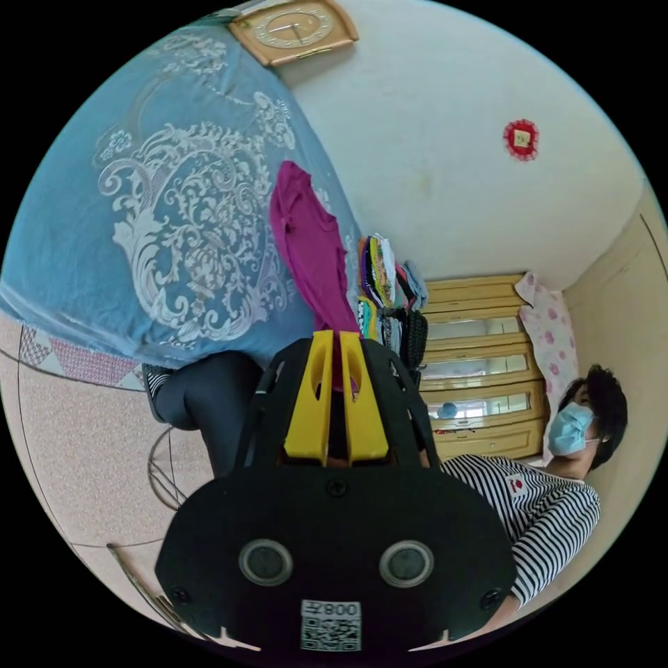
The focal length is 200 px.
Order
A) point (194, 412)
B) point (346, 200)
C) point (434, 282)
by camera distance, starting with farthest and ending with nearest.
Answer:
point (434, 282) > point (346, 200) > point (194, 412)

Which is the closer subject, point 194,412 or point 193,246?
point 193,246

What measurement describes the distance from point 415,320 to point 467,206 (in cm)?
148.2

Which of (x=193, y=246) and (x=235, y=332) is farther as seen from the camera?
(x=235, y=332)

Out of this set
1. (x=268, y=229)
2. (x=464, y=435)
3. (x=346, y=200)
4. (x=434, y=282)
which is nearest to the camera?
(x=268, y=229)

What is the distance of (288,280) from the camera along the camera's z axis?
76.2 centimetres

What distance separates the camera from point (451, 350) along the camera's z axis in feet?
9.466

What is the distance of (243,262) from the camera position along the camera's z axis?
527mm

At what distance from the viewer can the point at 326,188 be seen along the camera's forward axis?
3.926 ft

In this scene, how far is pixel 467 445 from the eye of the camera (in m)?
2.511

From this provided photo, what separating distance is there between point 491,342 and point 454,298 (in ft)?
3.188

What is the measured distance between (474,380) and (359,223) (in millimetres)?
2877

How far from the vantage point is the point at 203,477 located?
1087 millimetres

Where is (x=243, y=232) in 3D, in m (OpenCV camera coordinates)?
(-0.293, -0.344, 0.521)

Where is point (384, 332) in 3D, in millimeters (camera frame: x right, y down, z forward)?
(563, -105, 2295)

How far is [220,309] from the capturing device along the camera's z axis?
1.429ft

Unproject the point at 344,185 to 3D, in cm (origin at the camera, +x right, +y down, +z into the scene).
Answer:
(7.5, -151.8, 155.6)

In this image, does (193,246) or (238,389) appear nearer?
(193,246)

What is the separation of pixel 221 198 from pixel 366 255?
5.408 ft

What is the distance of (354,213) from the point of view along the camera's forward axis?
1.923 meters

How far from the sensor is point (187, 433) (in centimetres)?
105.2

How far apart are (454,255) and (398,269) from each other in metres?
0.929

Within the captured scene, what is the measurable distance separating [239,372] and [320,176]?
1392mm
